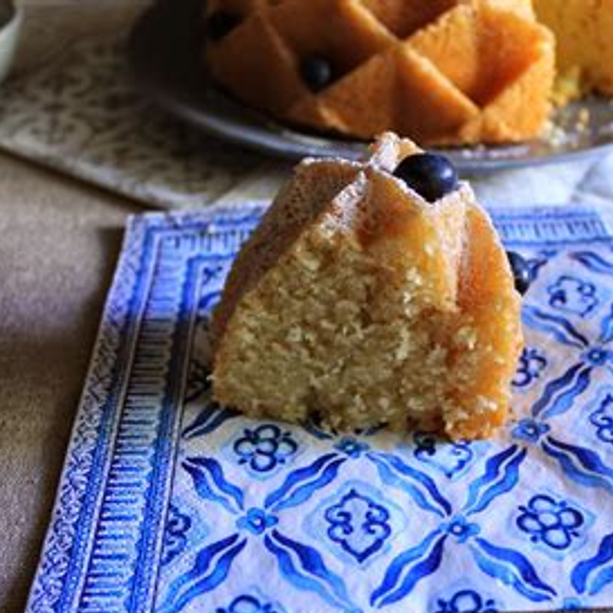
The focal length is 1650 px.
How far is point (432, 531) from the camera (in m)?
0.412
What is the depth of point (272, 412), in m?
0.449
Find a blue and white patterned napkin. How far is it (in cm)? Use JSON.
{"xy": [382, 490], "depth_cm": 42.4}
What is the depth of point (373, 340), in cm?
43.6
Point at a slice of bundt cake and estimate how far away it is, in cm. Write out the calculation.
Pixel: (371, 302)
Opposite edges: (214, 319), (513, 286)
Span in the image = sqrt((513 - 214)^2 + (319 - 286)^2) = 301 px
Real span ≈ 7.9 cm
Distance = focal length * real span / span in the image = 1650 * 7.9 / 301 = 43.3 cm
